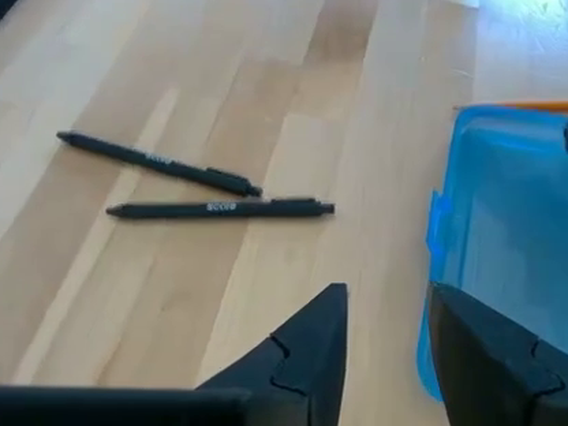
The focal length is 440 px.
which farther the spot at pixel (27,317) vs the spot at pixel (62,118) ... The spot at pixel (62,118).
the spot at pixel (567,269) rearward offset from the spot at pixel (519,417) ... 22 centimeters.
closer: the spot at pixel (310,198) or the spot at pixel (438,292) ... The spot at pixel (438,292).
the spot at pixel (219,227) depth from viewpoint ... 29 centimeters.
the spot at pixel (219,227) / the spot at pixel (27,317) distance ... 12 centimeters.
